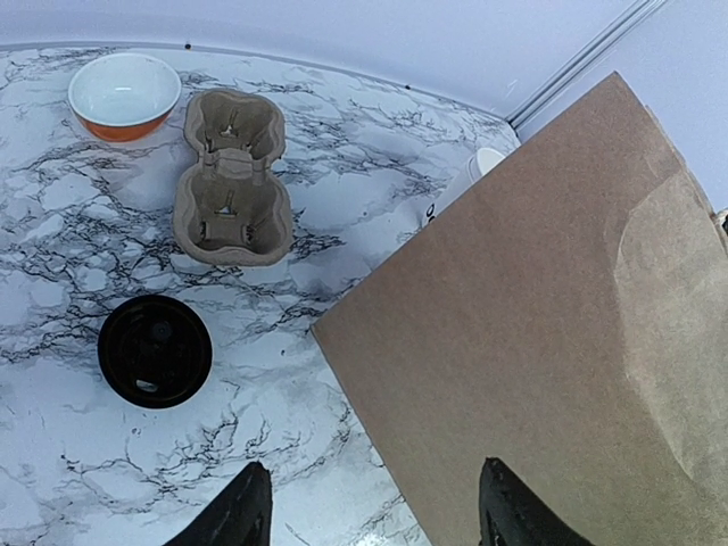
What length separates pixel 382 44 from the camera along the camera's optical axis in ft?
1.883

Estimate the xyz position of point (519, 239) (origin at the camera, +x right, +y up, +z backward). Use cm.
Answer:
(7.2, 2.0, -17.7)

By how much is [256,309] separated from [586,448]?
0.916ft

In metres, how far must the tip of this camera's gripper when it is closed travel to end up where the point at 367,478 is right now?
0.254

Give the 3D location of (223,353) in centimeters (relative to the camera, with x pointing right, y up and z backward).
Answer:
(-12.3, -6.1, -30.1)

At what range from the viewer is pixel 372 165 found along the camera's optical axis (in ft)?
1.630

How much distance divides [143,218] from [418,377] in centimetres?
27.6

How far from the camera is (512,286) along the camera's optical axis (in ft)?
0.612

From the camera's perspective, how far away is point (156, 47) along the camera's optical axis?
16.10 inches

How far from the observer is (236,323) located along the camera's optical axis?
0.318m

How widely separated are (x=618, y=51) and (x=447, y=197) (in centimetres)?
64.4

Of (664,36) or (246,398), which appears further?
(664,36)

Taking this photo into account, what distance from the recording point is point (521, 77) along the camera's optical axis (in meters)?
0.735

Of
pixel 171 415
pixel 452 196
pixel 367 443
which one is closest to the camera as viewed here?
pixel 171 415

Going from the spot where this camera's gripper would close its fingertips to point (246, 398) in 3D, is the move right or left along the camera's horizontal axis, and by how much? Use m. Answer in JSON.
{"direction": "left", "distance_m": 0.103}

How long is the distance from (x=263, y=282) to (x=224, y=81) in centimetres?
28.9

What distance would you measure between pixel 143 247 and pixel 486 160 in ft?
1.206

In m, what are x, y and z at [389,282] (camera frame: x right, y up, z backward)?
(0.012, -0.002, -0.256)

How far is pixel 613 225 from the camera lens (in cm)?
13.9

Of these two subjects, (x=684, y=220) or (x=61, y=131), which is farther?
(x=61, y=131)

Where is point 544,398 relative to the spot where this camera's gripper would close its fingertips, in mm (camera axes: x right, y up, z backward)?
(93, -11, -94)

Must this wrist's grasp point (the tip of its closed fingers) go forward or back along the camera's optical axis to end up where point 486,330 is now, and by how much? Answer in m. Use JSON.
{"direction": "forward", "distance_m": 0.114}

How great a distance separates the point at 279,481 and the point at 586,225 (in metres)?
0.282

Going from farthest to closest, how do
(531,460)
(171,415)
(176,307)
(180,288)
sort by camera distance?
(180,288) → (176,307) → (171,415) → (531,460)

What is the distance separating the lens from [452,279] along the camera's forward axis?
216 millimetres

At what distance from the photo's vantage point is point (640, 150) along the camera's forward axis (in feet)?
0.398
